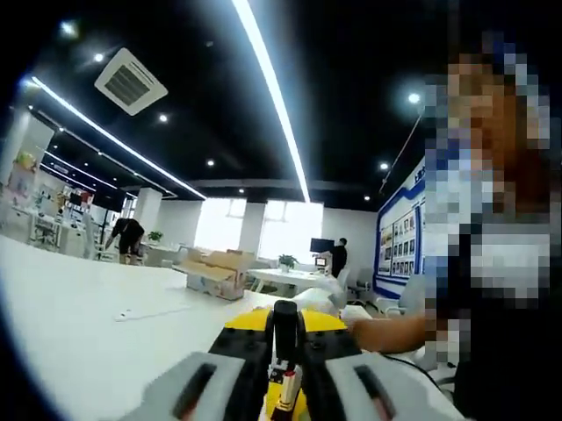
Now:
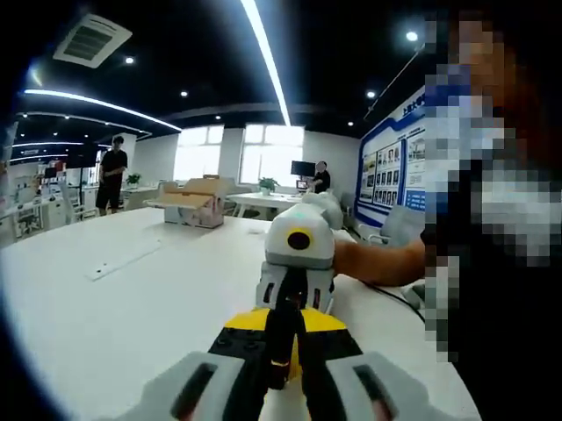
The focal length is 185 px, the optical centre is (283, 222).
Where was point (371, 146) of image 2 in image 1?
[388, 218]
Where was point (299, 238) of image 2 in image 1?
hidden
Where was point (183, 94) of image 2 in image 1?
[210, 163]
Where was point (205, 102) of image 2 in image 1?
[230, 173]
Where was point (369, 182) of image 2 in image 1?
[386, 255]
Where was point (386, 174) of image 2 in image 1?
[403, 245]
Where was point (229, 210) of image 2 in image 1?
[248, 283]
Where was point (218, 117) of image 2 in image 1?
[241, 191]
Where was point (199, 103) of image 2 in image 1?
[224, 173]
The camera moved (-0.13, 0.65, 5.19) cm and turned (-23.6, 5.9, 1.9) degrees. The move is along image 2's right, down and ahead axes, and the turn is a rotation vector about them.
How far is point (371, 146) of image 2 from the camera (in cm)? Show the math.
Same point in image 1: (388, 218)
Lens distortion: too large to triangulate
Depth by eye ≈ 355.3 cm
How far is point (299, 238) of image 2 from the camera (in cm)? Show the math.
Same point in image 1: hidden, so can't triangulate
Depth by eye ≈ 17.5 cm
